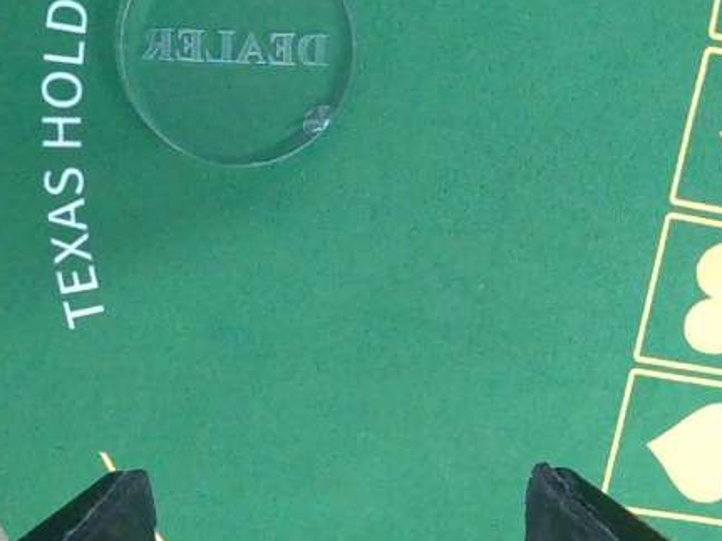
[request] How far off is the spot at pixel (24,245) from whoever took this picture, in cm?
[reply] Approximately 17.3 centimeters.
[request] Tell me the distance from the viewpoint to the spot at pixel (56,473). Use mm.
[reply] Its depth is about 182 millimeters.
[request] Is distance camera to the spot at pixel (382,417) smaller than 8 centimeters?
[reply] No.
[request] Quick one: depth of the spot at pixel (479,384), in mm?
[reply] I'd say 188 millimeters.
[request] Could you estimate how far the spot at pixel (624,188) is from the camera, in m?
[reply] That's 0.184 meters.
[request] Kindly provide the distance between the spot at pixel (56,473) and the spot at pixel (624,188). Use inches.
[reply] approx 7.0 inches
